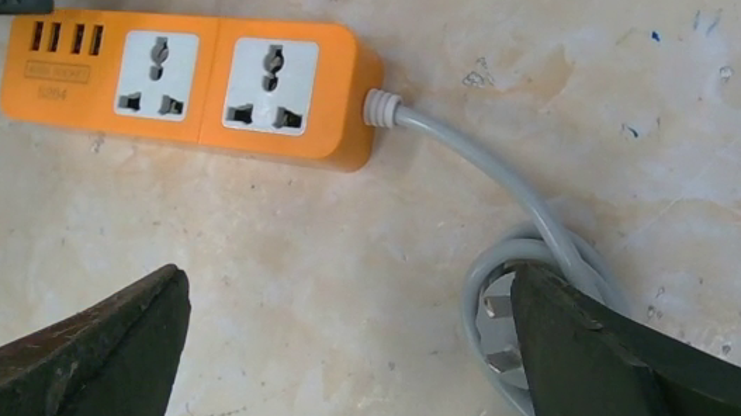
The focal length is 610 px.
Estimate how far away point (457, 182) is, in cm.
22.6
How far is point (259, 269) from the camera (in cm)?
24.6
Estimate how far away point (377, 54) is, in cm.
23.3
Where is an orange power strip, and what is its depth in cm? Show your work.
Location: (239, 85)
Edge pixels: (182, 142), (202, 17)
Size in pixels = √((202 − 182)² + (142 − 17)²) = 127 px
True size ≈ 4.8 cm
Depth = focal length × true size ÷ size in pixels = 610 × 4.8 ÷ 127 = 23.1 cm
